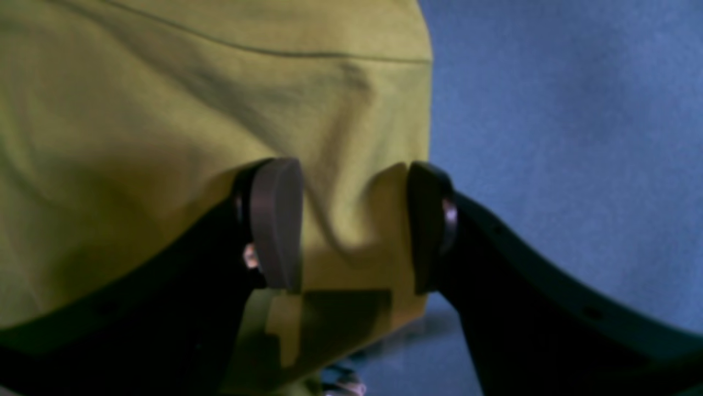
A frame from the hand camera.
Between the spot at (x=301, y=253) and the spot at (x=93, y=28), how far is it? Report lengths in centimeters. 10.9 cm
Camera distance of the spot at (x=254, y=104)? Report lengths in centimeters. 10.8 cm
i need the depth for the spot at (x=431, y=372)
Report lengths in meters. 0.137 m
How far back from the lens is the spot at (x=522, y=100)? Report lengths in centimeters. 10.8 cm
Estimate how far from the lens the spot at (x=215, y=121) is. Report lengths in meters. 0.110 m
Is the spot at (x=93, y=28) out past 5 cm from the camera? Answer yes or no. yes
